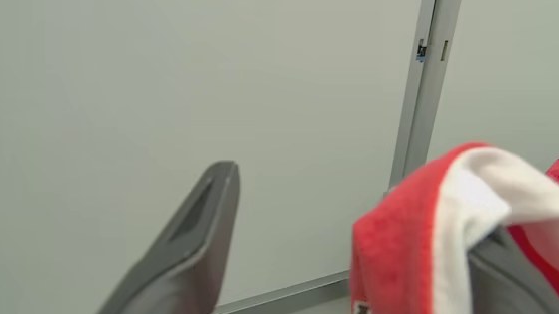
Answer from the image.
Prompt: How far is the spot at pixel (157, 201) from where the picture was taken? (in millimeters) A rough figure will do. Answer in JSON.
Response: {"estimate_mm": 652}

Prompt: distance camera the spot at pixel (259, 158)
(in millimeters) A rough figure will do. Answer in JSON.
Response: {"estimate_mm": 699}

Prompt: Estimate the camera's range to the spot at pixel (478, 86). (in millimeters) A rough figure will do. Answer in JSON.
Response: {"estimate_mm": 846}

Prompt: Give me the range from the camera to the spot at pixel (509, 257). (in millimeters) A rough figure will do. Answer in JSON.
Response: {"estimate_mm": 82}

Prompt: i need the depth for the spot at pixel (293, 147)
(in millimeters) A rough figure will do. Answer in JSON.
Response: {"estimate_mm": 720}

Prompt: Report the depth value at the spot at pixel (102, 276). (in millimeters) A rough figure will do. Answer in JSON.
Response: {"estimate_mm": 657}

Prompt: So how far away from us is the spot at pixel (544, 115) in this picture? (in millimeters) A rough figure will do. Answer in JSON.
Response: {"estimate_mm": 966}

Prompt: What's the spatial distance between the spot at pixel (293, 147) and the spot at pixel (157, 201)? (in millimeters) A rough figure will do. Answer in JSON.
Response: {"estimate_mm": 204}

